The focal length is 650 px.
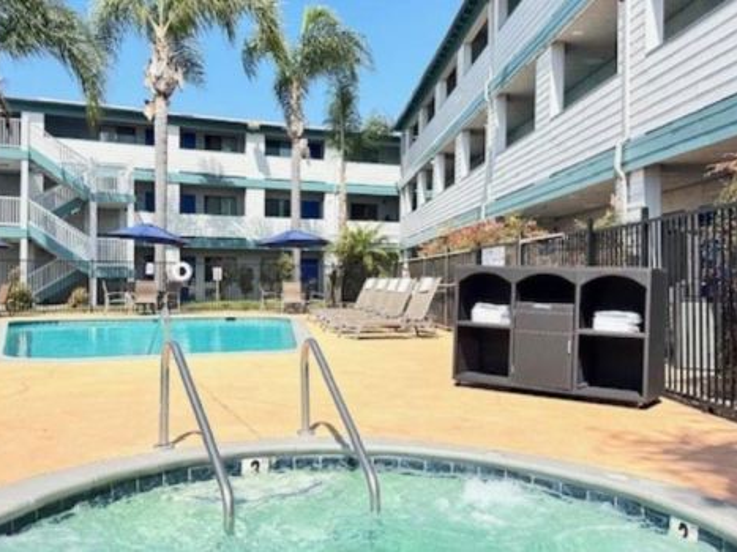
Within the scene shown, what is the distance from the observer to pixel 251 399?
7.09m

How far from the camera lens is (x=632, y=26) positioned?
434 inches

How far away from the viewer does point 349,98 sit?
2952cm

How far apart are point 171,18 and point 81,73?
3.41 m

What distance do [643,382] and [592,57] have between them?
10.6 meters

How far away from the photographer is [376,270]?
84.9 ft

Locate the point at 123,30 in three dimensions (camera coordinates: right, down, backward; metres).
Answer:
(-8.22, -8.25, -21.53)

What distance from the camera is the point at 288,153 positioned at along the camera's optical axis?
110 feet

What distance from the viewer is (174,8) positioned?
68.6 ft

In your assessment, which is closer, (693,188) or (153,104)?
(693,188)

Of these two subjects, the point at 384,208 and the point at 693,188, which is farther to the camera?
the point at 384,208

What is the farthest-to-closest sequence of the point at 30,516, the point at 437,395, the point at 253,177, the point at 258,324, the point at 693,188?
1. the point at 253,177
2. the point at 258,324
3. the point at 693,188
4. the point at 437,395
5. the point at 30,516

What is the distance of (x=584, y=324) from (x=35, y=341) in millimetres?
12574

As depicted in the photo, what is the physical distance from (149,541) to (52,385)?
472 cm

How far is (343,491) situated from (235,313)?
17.3 m

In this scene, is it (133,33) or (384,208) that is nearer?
(133,33)

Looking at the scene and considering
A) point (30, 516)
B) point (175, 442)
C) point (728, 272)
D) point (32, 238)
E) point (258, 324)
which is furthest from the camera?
point (32, 238)

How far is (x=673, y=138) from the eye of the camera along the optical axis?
32.0 ft

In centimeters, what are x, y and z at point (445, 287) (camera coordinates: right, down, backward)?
(187, 29, -1607)

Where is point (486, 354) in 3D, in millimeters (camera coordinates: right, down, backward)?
(1483, 984, -8350)

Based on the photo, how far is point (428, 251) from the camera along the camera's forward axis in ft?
62.9

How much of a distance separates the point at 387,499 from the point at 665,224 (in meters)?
4.60

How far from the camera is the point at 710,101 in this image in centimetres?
907
